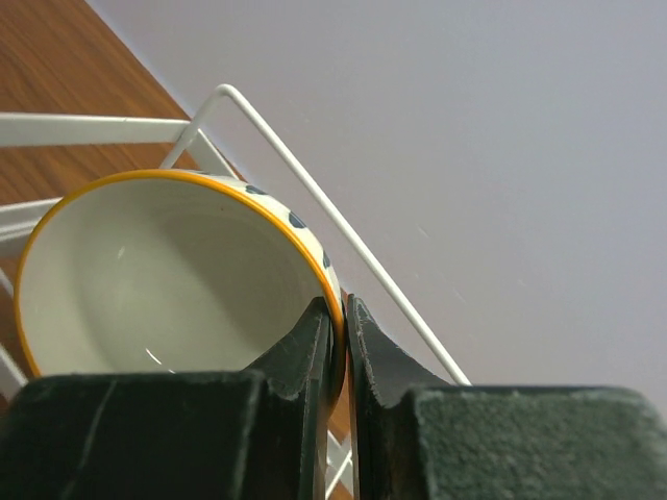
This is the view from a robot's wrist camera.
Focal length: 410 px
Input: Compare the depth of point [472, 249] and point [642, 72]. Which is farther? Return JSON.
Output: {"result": "point [472, 249]"}
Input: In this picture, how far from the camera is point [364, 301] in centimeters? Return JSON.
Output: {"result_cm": 42.0}
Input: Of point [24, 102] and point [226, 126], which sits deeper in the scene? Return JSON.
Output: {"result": "point [226, 126]"}
